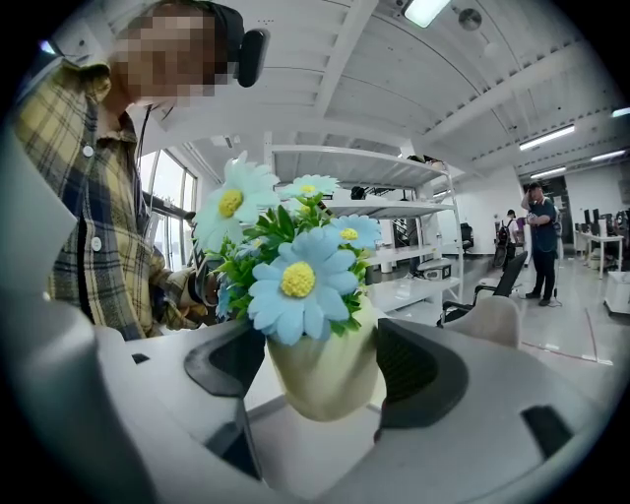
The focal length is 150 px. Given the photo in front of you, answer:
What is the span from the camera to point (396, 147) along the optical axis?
4.865 ft

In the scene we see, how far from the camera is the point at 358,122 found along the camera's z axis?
3.414 ft

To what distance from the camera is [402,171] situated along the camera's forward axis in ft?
4.033

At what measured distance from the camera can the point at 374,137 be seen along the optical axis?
1.277 metres

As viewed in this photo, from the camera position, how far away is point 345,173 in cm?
118.9

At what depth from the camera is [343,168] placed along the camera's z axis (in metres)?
1.078

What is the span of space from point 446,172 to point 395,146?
0.667 m

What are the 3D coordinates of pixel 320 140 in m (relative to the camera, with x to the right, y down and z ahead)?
(0.026, -1.030, 1.260)

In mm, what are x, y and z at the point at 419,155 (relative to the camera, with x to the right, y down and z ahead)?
(1438, -1298, 1663)

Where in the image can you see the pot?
[321, 382]

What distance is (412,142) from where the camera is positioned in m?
1.354

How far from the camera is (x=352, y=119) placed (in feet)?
3.293
